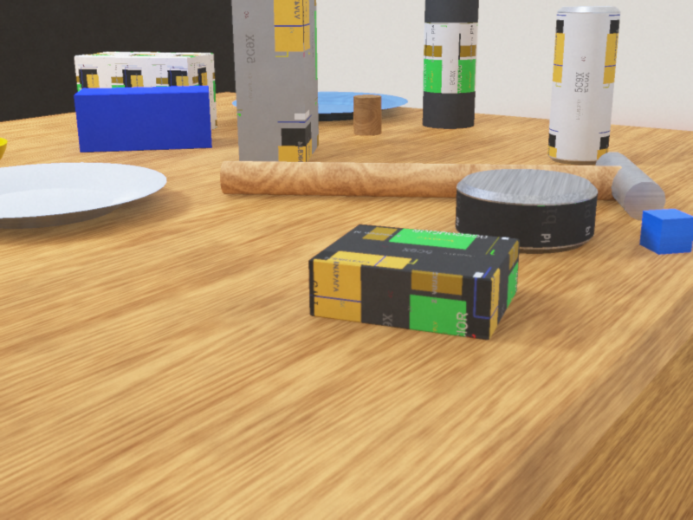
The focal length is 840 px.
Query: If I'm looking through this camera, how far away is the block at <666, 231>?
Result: 48.2 cm
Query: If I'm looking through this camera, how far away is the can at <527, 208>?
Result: 47.7 cm
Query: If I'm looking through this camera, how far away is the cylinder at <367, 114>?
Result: 89.5 cm
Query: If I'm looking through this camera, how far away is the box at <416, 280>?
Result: 37.1 cm
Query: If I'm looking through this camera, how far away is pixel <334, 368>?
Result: 34.1 cm
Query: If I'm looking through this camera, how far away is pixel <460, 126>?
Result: 94.4 cm
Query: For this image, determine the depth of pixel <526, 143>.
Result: 84.9 cm
